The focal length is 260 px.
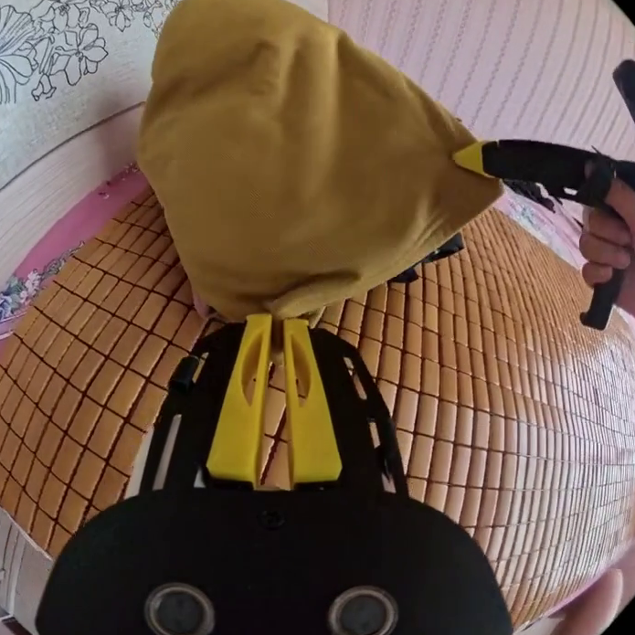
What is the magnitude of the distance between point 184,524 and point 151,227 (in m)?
0.411

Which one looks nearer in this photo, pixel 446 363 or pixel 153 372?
pixel 153 372

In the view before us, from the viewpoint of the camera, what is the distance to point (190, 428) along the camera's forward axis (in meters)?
0.066

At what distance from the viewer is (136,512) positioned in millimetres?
39

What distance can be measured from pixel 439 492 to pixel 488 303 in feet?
1.128

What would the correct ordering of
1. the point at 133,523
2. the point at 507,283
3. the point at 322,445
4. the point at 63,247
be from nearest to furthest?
the point at 133,523, the point at 322,445, the point at 63,247, the point at 507,283

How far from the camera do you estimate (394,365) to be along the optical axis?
319mm

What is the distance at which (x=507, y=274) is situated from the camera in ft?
1.680

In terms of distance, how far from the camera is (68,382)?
194 mm

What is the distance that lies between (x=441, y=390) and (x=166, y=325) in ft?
1.162

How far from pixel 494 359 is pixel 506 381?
4.2 cm

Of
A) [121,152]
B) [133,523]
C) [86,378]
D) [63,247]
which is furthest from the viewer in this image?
[121,152]

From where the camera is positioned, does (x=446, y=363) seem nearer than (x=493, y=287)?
Yes

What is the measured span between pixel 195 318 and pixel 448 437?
0.343 m

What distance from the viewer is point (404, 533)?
4.4 centimetres

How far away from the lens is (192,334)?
10.60 inches

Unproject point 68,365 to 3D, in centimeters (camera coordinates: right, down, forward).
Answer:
(-28.1, 5.8, 20.1)

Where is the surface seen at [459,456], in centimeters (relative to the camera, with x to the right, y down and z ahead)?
(18.3, 17.2, 27.4)

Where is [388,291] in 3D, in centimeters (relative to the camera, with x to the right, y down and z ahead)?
(10.8, -3.9, 38.2)

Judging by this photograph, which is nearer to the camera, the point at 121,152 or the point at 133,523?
the point at 133,523

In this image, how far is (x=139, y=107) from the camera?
0.328m

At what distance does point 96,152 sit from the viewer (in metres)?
0.297

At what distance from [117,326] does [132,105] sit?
1.461 ft
